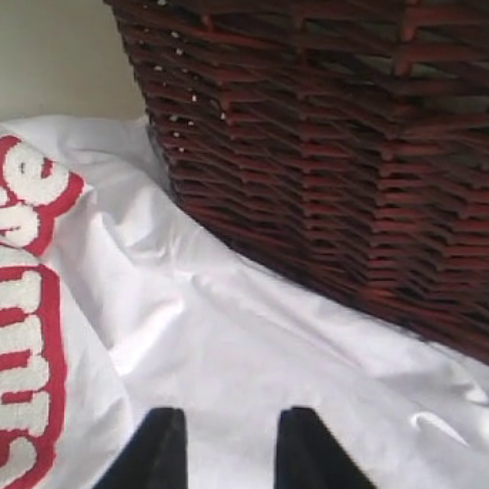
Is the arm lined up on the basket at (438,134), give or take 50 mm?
nope
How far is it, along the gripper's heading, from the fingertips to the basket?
roughly 159 mm
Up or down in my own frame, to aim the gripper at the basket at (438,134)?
up
